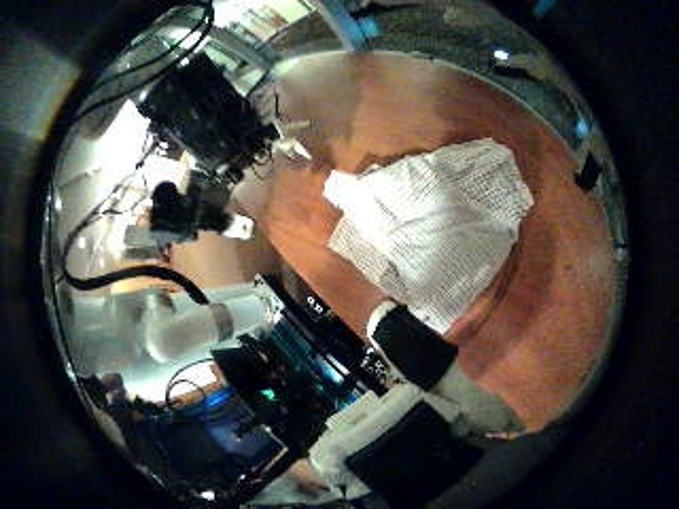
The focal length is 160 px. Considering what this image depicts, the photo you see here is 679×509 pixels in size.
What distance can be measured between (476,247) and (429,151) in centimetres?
17.2

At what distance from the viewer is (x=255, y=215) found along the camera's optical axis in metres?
0.39

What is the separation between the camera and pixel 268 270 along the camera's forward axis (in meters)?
1.42

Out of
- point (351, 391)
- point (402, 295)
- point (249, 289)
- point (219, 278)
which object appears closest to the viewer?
point (402, 295)

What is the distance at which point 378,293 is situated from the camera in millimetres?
245

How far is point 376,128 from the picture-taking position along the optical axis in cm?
25.3

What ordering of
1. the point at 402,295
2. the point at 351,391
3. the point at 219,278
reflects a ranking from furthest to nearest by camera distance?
1. the point at 219,278
2. the point at 351,391
3. the point at 402,295

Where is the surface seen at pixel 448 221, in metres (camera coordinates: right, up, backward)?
(0.137, 0.034, -0.163)

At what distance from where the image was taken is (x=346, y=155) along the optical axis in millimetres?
280

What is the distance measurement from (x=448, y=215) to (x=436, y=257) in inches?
2.23

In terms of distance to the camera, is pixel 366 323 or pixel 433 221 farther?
pixel 366 323

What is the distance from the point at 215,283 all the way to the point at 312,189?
2419 mm

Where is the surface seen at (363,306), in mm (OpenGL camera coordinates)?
(51, -94, -256)

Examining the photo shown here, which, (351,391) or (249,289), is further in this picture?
(249,289)

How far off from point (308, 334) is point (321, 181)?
0.36 metres

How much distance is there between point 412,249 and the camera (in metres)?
0.17

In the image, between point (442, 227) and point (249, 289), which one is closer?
point (442, 227)

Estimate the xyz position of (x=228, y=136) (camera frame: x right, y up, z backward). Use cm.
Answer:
(-10.6, 11.4, -12.0)

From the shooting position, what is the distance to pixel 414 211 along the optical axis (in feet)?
0.57

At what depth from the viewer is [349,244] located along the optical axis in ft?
0.78

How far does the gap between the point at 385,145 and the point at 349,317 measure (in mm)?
312

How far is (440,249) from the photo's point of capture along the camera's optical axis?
0.520ft

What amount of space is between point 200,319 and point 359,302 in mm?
335
